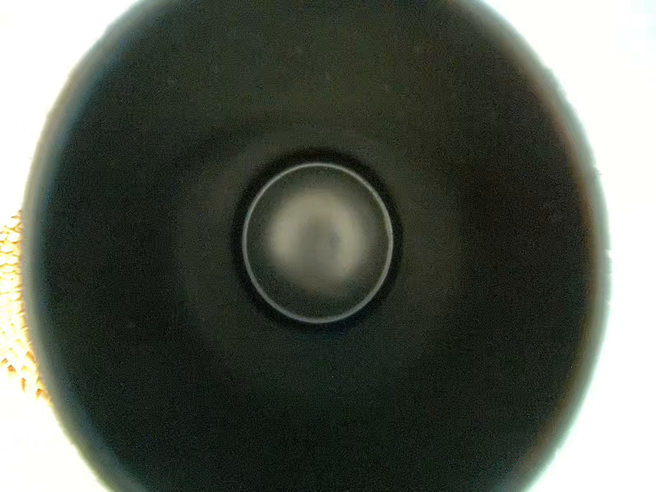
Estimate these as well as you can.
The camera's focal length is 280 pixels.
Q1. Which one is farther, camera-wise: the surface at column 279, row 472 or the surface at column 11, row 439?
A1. The surface at column 11, row 439.

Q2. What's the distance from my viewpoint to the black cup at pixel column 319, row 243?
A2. 13.2cm.

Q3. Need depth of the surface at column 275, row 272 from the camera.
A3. 13.3cm.

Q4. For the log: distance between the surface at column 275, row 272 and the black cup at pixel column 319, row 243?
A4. 2.5cm.

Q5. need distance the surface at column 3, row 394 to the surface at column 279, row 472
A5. 18.0cm.

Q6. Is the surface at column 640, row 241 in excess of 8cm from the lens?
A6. Yes.

